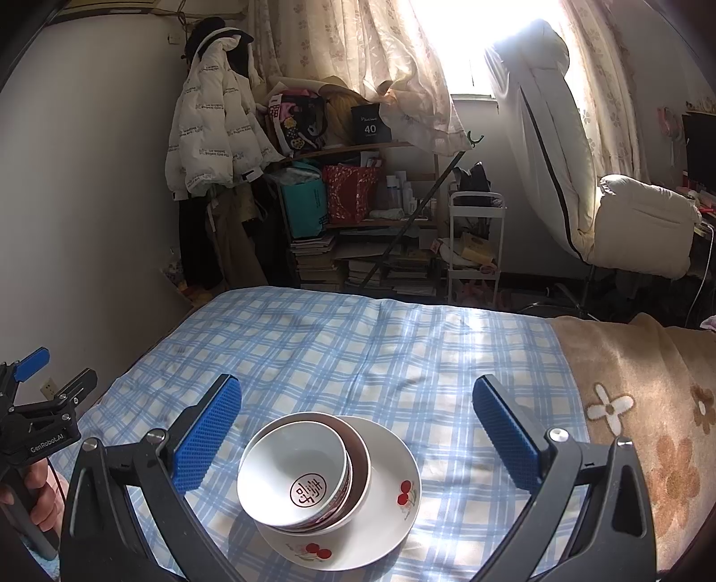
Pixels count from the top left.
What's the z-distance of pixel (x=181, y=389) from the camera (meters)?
0.403 m
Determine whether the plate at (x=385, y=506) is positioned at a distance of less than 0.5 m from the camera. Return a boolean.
true
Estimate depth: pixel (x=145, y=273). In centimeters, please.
106.7 cm
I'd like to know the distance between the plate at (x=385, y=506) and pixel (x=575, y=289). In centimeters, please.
151.2 cm
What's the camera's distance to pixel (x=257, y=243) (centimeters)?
128.1 cm
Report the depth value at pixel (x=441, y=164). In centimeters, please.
92.0 cm
